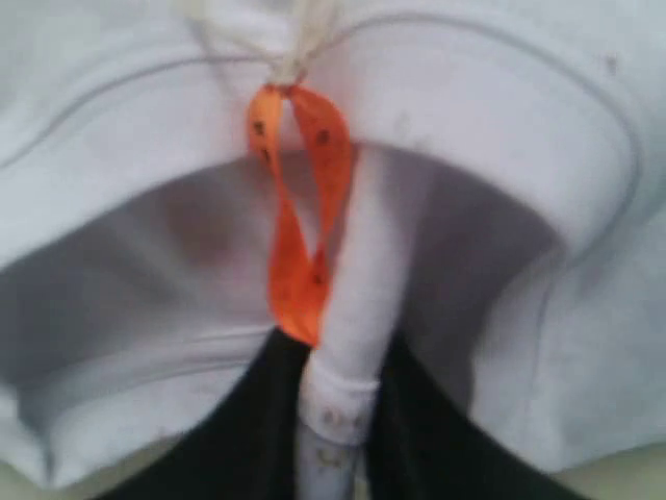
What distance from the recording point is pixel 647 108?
0.108m

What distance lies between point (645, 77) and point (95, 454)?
0.158 meters

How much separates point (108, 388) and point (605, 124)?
0.439ft

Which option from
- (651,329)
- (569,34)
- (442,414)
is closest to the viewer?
(442,414)

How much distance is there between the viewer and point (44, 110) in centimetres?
11.4

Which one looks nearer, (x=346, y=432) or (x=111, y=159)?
(x=346, y=432)

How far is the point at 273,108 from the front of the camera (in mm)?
108

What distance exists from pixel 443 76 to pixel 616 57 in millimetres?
36

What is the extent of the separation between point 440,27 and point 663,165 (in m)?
0.057

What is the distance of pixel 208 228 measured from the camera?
4.78 inches

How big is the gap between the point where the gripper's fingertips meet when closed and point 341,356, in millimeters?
27

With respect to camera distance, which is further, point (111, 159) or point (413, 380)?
point (111, 159)

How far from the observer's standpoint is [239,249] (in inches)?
4.84

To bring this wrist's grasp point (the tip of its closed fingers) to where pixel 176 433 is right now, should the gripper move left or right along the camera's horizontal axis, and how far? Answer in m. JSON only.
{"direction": "left", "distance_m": 0.042}

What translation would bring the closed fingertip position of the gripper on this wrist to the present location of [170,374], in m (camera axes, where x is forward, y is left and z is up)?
(0.014, 0.043, -0.006)

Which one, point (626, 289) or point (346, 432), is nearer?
point (346, 432)

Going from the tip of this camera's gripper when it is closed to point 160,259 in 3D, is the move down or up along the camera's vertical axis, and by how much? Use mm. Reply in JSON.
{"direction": "up", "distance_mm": 24}

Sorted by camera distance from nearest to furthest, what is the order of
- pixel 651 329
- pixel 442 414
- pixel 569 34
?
pixel 442 414 → pixel 569 34 → pixel 651 329

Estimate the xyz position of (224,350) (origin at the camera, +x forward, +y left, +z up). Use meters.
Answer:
(0.131, 0.027, -0.032)

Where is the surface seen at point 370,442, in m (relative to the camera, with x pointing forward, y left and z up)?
(0.098, -0.008, -0.041)

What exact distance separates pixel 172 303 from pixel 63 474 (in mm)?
57

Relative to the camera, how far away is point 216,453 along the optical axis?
68 mm

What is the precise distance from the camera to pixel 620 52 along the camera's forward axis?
105mm

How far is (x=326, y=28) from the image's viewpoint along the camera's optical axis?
0.352ft

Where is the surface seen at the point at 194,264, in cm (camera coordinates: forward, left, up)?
(12.4, 3.3, -0.9)

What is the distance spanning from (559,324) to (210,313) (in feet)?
0.291

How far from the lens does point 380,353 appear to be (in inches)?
3.77
